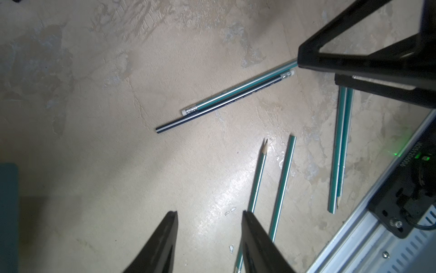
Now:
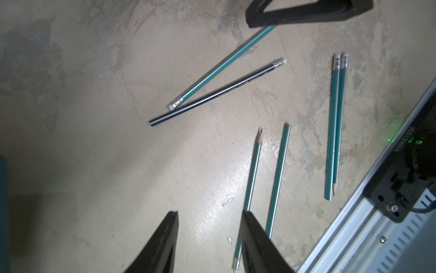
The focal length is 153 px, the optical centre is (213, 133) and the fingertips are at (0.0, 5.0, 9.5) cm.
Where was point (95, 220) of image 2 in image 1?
[99, 224]
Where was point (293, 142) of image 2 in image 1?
[298, 153]
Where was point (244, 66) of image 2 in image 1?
[251, 76]
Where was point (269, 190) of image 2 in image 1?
[272, 201]
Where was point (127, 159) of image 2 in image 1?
[132, 165]
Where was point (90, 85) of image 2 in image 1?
[98, 91]
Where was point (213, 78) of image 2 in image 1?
[220, 87]
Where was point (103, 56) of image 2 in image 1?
[112, 63]
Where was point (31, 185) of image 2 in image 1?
[38, 188]
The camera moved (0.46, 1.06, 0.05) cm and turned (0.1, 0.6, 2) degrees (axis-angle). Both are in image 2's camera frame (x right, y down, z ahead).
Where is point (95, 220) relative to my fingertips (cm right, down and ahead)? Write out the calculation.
Match in image 1: (99, 224)
Lens distortion: small
Without the rotation = (99, 224) rotated by (-0.1, -0.6, -2) degrees = (100, 229)
Parallax in y = 229 - 220 = 9 px, too small to triangulate
Depth by eye: about 17.9 cm
Right of the camera: about -13.8 cm
Down from the camera: about 9.6 cm
Offset = (right, down, depth) - fingertips = (-13.8, 9.6, 17.9) - (0.0, 5.0, 9.5) = (-13.8, 4.6, 8.4) cm
Would the fingertips close on that exact spot? no
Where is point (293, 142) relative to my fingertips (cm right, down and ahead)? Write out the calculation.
Match in image 1: (298, 153)
Lens distortion: small
Without the rotation = (298, 153) rotated by (-0.1, -0.6, -2) degrees = (297, 150)
Parallax in y = 150 - 142 = 8 px, too small to triangulate
Depth by eye: about 20.6 cm
Right of the camera: about 10.9 cm
Down from the camera: about 1.1 cm
Offset = (right, down, depth) - fingertips = (10.9, 1.1, 20.6) - (0.0, 5.0, 9.5) = (10.9, -3.9, 11.1) cm
Would the fingertips close on that exact spot? no
